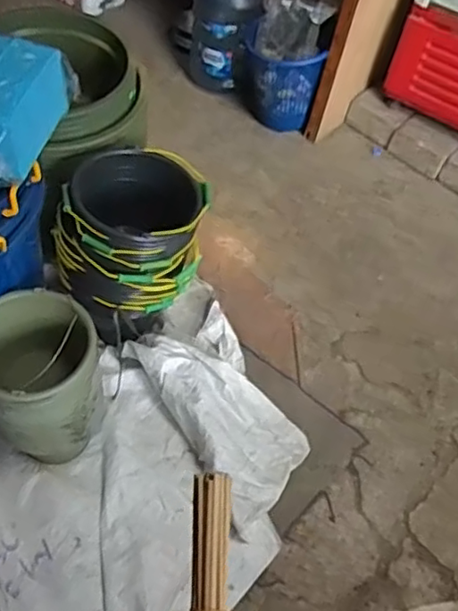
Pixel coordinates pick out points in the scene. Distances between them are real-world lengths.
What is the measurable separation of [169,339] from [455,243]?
97.1cm

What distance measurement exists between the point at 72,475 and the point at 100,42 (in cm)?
106.7

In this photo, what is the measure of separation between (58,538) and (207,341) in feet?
2.049

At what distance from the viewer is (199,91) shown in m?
2.268

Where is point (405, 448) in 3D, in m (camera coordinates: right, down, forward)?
(0.429, 0.353, 1.525)

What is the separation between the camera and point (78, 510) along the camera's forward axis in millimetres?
1294

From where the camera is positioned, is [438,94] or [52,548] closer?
[52,548]

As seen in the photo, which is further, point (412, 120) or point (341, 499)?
point (412, 120)

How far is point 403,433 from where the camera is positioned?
5.099 feet

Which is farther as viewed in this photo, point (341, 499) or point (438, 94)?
point (438, 94)

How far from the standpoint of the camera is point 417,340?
5.682 feet

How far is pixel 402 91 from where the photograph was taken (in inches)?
83.46

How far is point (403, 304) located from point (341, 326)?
8.04 inches

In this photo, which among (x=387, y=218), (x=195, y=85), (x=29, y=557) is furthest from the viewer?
(x=195, y=85)

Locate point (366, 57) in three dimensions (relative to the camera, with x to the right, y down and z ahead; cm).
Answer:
(42.5, -77.4, 209.6)

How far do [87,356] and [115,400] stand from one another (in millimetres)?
356

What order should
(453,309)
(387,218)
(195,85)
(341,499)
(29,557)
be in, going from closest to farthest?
1. (29,557)
2. (341,499)
3. (453,309)
4. (387,218)
5. (195,85)

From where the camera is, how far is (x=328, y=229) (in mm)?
1942

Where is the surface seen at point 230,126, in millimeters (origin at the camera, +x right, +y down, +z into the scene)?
(-1, -601, 2175)

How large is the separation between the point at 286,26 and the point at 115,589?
162.7 centimetres

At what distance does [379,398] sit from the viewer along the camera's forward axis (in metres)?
1.606

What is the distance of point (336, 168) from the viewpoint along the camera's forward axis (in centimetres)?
212.0

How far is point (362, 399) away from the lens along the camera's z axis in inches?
62.95
